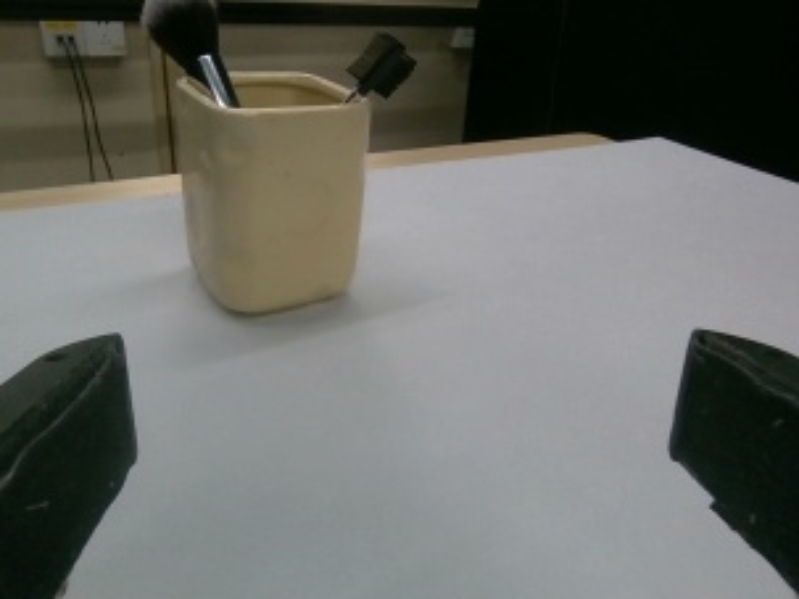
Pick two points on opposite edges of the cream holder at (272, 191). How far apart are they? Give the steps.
True size ≈ 13.5 cm
Edge pixels: (271, 72), (271, 312)
Size in the image = 312 − 72 = 240 px
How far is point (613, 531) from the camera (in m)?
0.206
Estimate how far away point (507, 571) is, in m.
0.190
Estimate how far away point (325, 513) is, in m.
0.204
